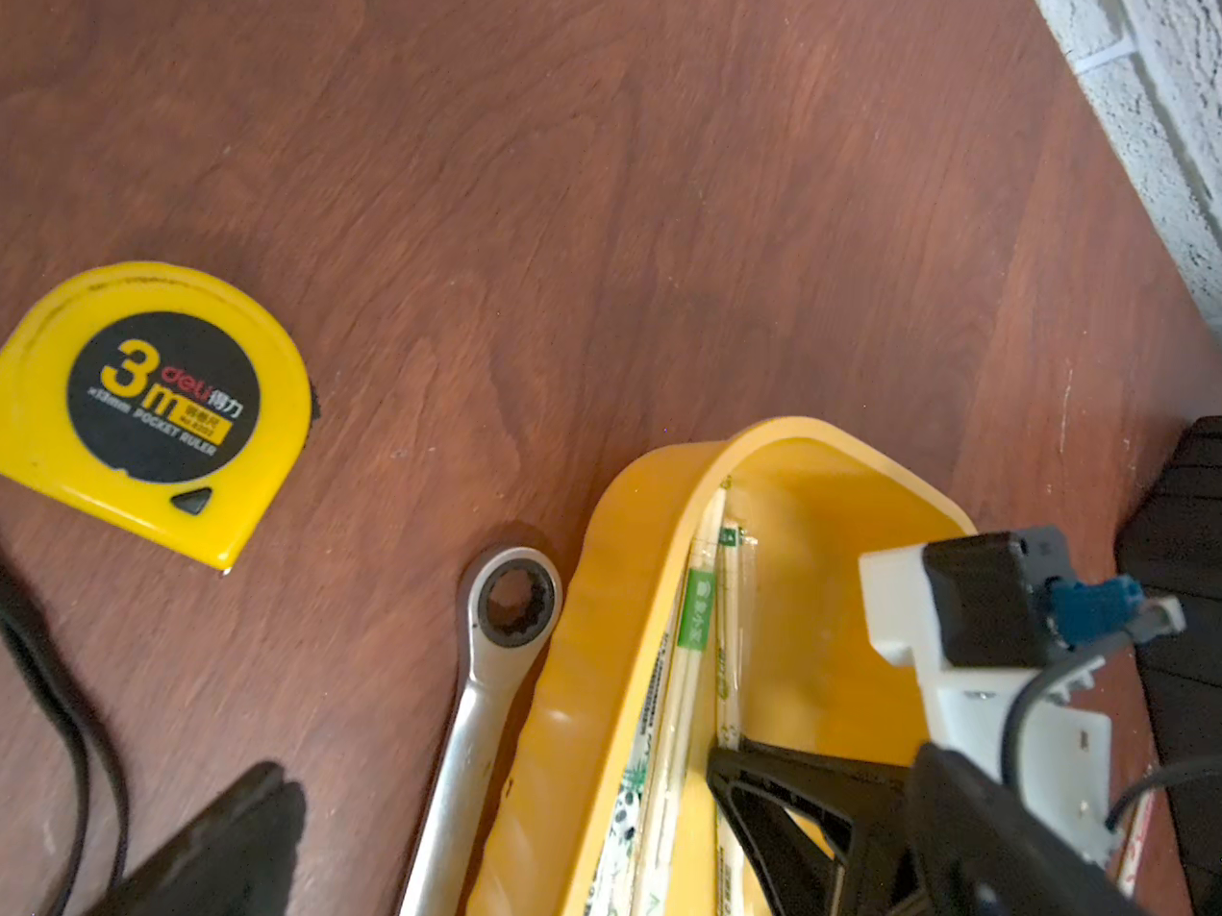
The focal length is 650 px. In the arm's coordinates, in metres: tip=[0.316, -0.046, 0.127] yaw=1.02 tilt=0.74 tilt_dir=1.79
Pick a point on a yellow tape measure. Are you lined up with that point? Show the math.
Yellow tape measure: pixel (142, 406)
Spot straight below the gripper: (405, 589)
Gap right in the picture ≈ -0.061 m
Gap up in the picture ≈ 0.050 m
Picture right, in the arm's axes = (cos(yaw), sin(yaw)) = (cos(1.02), sin(1.02)) = (0.523, 0.852)
Picture up, in the arm's axes = (-sin(yaw), cos(yaw)) = (-0.852, 0.523)
Move = gap right × picture right + gap up × picture up = -0.061 × (0.523, 0.852) + 0.050 × (-0.852, 0.523) = (-0.075, -0.026) m
Goal = tip + move = (0.316, -0.046) + (-0.075, -0.026) = (0.241, -0.072) m
Distance to move = √((-0.075)² + (-0.026)²) = 0.079 m
Lined up (within 0.02 m)? 0.079 ≥ 0.02, so no
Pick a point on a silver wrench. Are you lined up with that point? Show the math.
Silver wrench: pixel (514, 590)
Spot straight below the gripper: (405, 589)
Gap right in the picture ≈ 0.035 m
Gap up in the picture ≈ -0.005 m
Picture right, in the arm's axes = (cos(yaw), sin(yaw)) = (cos(1.02), sin(1.02)) = (0.523, 0.852)
Picture up, in the arm's axes = (-sin(yaw), cos(yaw)) = (-0.852, 0.523)
Move = gap right × picture right + gap up × picture up = 0.035 × (0.523, 0.852) + (-0.005) × (-0.852, 0.523) = (0.023, 0.027) m
Goal = tip + move = (0.316, -0.046) + (0.023, 0.027) = (0.339, -0.019) m
Distance to move = √(0.023² + 0.027²) = 0.035 m
Lined up (within 0.02 m)? 0.035 ≥ 0.02, so no
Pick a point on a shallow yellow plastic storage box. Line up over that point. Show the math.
Shallow yellow plastic storage box: pixel (829, 502)
Spot straight below the gripper: (405, 589)
Gap right in the picture ≈ 0.156 m
Gap up in the picture ≈ 0.016 m
Picture right, in the arm's axes = (cos(yaw), sin(yaw)) = (cos(1.02), sin(1.02)) = (0.523, 0.852)
Picture up, in the arm's axes = (-sin(yaw), cos(yaw)) = (-0.852, 0.523)
Move = gap right × picture right + gap up × picture up = 0.156 × (0.523, 0.852) + 0.016 × (-0.852, 0.523) = (0.068, 0.141) m
Goal = tip + move = (0.316, -0.046) + (0.068, 0.141) = (0.384, 0.095) m
Distance to move = √(0.068² + 0.141²) = 0.157 m
Lined up before the move (within 0.02 m)? 0.157 ≥ 0.02, so no
